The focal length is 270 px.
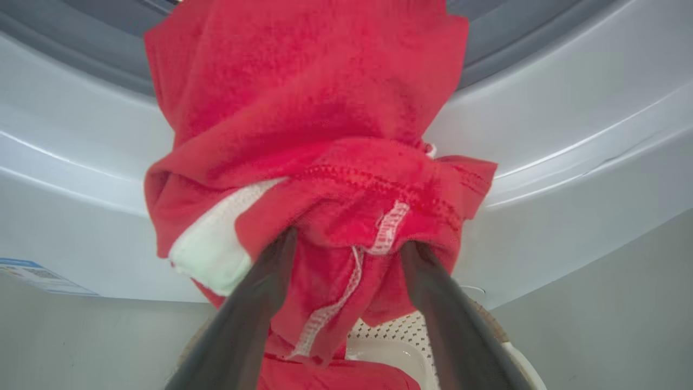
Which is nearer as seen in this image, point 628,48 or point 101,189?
point 628,48

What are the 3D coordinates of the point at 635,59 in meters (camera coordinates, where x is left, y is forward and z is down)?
(-0.125, 0.107, -0.057)

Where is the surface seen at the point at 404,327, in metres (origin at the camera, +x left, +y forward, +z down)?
(-0.068, 0.321, 0.172)

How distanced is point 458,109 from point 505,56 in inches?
1.22

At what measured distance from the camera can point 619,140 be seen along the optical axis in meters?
0.13

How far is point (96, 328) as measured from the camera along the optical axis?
327 millimetres

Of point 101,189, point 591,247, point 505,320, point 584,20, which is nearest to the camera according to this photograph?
point 584,20

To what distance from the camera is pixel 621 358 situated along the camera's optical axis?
0.40 m

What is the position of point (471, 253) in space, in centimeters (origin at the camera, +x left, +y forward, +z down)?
(-10.5, 22.4, 5.6)

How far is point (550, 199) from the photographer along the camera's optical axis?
0.520 ft

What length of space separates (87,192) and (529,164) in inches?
10.78

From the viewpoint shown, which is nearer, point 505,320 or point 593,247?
point 593,247

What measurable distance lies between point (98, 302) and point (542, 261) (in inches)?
21.61

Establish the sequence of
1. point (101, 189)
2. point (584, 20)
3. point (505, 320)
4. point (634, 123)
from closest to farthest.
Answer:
point (584, 20) < point (634, 123) < point (101, 189) < point (505, 320)

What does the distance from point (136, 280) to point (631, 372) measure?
0.72 m

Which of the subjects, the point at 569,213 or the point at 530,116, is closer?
the point at 530,116

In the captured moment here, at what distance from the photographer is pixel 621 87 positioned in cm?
11.6

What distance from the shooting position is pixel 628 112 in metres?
0.12

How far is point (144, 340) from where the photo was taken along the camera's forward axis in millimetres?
327

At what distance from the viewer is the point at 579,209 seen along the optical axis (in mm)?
169

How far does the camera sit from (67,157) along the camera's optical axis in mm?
147

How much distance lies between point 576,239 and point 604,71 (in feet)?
0.49
